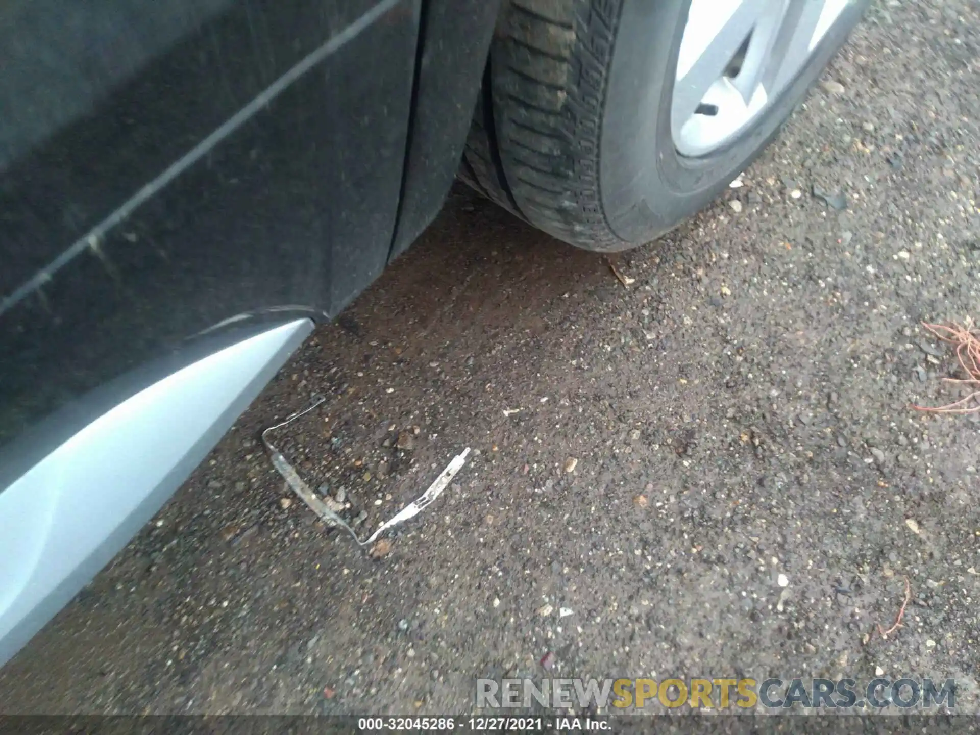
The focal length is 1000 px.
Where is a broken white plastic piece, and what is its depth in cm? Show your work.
Pixel: (326, 510)
Edges: (273, 465), (430, 502)
Size in the image = √((430 - 273)² + (502 - 465)²) = 161 px
Actual size ≈ 14.6 cm
Depth = focal length · actual size / size in the image = 1000 · 14.6 / 161 = 90.7 cm
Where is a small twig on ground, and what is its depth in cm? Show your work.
Pixel: (900, 612)
Edges: (886, 637), (910, 585)
Size in the image = √((910 - 886)² + (637 - 585)²) = 57 px
Actual size ≈ 4.9 cm
Depth = focal length · actual size / size in the image = 1000 · 4.9 / 57 = 86.0 cm
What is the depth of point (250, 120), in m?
0.56
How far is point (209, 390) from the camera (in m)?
0.63
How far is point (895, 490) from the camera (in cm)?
92.1
